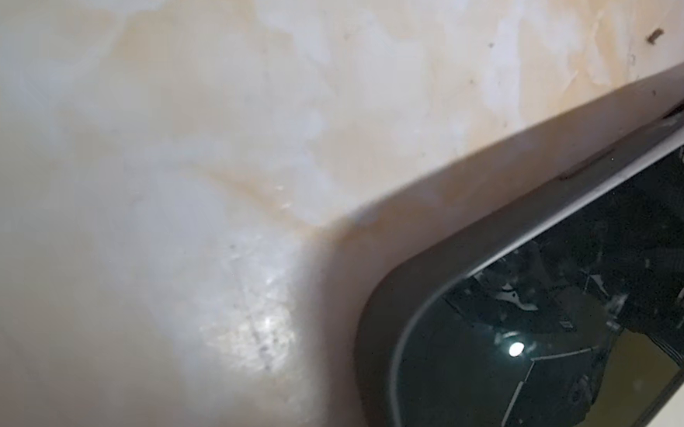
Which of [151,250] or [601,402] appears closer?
[151,250]

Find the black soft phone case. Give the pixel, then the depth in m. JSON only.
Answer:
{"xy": [377, 335], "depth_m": 0.079}

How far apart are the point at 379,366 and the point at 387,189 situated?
0.026 m

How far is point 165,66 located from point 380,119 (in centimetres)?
3.1

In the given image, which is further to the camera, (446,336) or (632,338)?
(632,338)

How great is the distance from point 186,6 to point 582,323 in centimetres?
8.5

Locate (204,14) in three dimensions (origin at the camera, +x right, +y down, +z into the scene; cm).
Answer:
(-1.6, -2.2, 6.8)

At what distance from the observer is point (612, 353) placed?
0.349ft

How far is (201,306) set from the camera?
7.2 cm

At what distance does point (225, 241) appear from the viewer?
0.237 feet

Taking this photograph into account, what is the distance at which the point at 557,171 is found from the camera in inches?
4.16

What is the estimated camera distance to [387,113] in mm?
82

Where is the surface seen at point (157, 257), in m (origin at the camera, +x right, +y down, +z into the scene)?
(-0.022, 0.005, 0.068)

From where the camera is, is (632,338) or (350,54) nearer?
(350,54)

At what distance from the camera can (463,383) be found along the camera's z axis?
0.083 metres

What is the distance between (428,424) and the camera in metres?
0.080

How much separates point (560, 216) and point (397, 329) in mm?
37

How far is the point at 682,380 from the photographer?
129 millimetres
